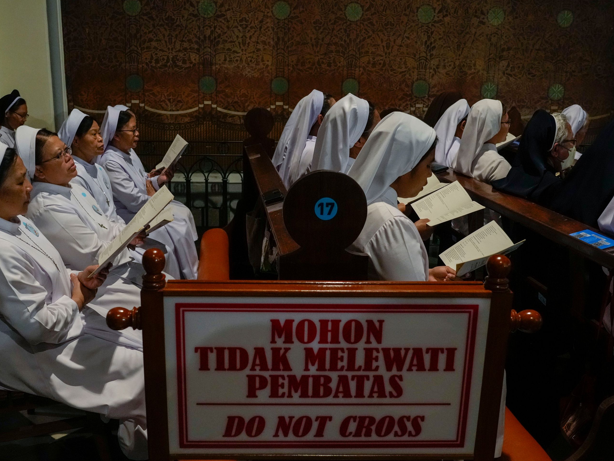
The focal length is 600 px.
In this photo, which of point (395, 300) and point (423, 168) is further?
point (423, 168)

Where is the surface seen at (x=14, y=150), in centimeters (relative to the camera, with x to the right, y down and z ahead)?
(-112, -31, 226)

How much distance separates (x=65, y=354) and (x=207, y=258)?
888 mm

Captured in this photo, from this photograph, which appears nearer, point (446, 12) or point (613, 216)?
point (613, 216)

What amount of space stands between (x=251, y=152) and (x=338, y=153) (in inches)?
53.9

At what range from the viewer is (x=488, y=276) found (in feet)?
4.49

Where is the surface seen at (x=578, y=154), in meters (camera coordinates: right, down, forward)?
(2.60, -0.72, 5.92)

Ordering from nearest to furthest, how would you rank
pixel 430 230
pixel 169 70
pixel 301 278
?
1. pixel 301 278
2. pixel 430 230
3. pixel 169 70

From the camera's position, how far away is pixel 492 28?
726cm

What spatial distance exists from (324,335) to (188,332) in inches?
12.0

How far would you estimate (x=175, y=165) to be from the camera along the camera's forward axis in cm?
500

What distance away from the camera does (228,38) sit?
6849 millimetres

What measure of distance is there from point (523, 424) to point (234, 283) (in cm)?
204

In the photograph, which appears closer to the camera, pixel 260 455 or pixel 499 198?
pixel 260 455

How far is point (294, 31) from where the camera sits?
22.9ft

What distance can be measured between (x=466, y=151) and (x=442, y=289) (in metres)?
3.65

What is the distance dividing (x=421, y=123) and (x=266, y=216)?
732mm

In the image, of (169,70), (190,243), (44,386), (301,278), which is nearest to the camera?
(301,278)

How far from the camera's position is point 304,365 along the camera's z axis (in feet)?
4.51

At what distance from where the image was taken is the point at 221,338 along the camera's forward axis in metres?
1.35

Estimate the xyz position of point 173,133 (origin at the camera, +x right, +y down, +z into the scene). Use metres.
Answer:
(-1.55, -1.12, 6.93)

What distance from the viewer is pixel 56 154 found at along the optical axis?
2.89m

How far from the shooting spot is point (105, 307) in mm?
2791
